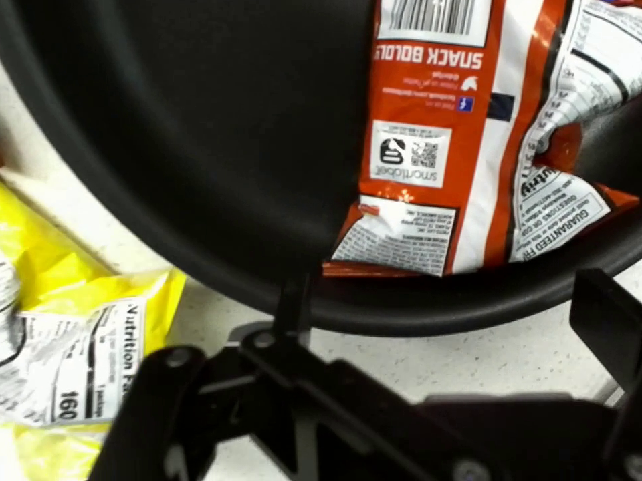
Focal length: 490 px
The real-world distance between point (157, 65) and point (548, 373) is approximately 276 mm.
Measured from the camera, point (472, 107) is 178 mm away.
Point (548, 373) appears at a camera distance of 298 mm.
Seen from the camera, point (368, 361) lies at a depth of 279 mm.
